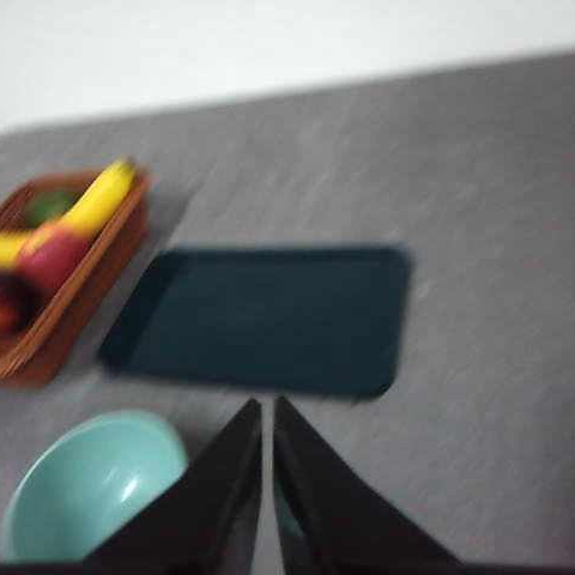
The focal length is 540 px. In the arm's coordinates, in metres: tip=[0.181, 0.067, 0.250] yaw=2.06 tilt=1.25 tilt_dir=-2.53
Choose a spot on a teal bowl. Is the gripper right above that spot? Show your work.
Teal bowl: at (94, 486)
Where the gripper would land: below the image
Error right in the image ~ -0.200 m
Error up in the image ~ 0.123 m
Image right, in the arm's axes = (cos(yaw), sin(yaw)) = (cos(2.06), sin(2.06)) = (-0.470, 0.883)
Image up, in the arm's axes = (-sin(yaw), cos(yaw)) = (-0.883, -0.470)
Move = error right * image right + error up * image up = -0.200 * (-0.470, 0.883) + 0.123 * (-0.883, -0.470) = (-0.015, -0.234) m
Goal = tip + move = (0.181, 0.067) + (-0.015, -0.234) = (0.166, -0.167) m
Length of the move = sqrt((-0.015)**2 + (-0.234)**2) = 0.234 m
Lined up (within 0.02 m)? 0.234 >= 0.02, so no
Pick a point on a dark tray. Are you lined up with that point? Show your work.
Dark tray: at (267, 318)
Where the gripper would land: below the image
Error right in the image ~ -0.072 m
Error up in the image ~ 0.261 m
Image right, in the arm's axes = (cos(yaw), sin(yaw)) = (cos(2.06), sin(2.06)) = (-0.470, 0.883)
Image up, in the arm's axes = (-sin(yaw), cos(yaw)) = (-0.883, -0.470)
Move = error right * image right + error up * image up = -0.072 * (-0.470, 0.883) + 0.261 * (-0.883, -0.470) = (-0.197, -0.186) m
Goal = tip + move = (0.181, 0.067) + (-0.197, -0.186) = (-0.016, -0.119) m
Length of the move = sqrt((-0.197)**2 + (-0.186)**2) = 0.271 m
Lined up (within 0.02 m)? 0.271 >= 0.02, so no
